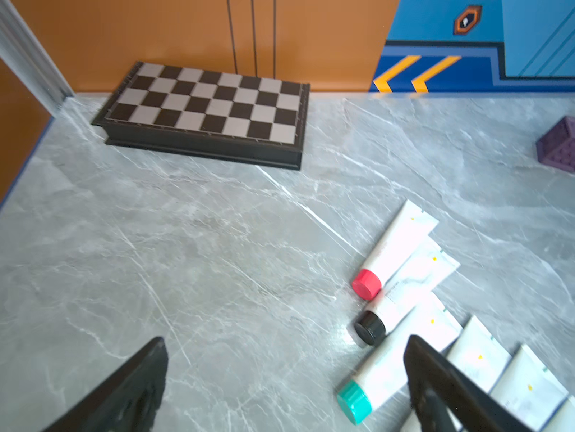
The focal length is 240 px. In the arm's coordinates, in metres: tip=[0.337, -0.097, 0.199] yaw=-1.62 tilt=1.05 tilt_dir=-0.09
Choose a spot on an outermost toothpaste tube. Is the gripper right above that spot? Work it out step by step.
Outermost toothpaste tube: at (574, 416)
Spot straight below the gripper: (276, 369)
Error right in the picture ≈ 0.302 m
Error up in the picture ≈ -0.039 m
Picture right, in the arm's axes = (cos(yaw), sin(yaw)) = (cos(-1.62), sin(-1.62)) = (-0.049, -0.999)
Picture up, in the arm's axes = (-sin(yaw), cos(yaw)) = (0.999, -0.049)
Move = error right * picture right + error up * picture up = 0.302 * (-0.049, -0.999) + (-0.039) * (0.999, -0.049) = (-0.054, -0.300) m
Target = tip + move = (0.337, -0.097) + (-0.054, -0.300) = (0.283, -0.397) m
Length of the move = sqrt((-0.054)^2 + (-0.300)^2) = 0.305 m
Lined up (within 0.02 m)? 0.305 >= 0.02, so no
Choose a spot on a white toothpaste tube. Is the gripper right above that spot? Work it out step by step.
White toothpaste tube: at (413, 224)
Spot straight below the gripper: (276, 369)
Error right in the picture ≈ 0.184 m
Error up in the picture ≈ 0.159 m
Picture right, in the arm's axes = (cos(yaw), sin(yaw)) = (cos(-1.62), sin(-1.62)) = (-0.049, -0.999)
Picture up, in the arm's axes = (-sin(yaw), cos(yaw)) = (0.999, -0.049)
Move = error right * picture right + error up * picture up = 0.184 * (-0.049, -0.999) + 0.159 * (0.999, -0.049) = (0.150, -0.192) m
Target = tip + move = (0.337, -0.097) + (0.150, -0.192) = (0.487, -0.289) m
Length of the move = sqrt(0.150^2 + (-0.192)^2) = 0.244 m
Lined up (within 0.02 m)? 0.244 >= 0.02, so no
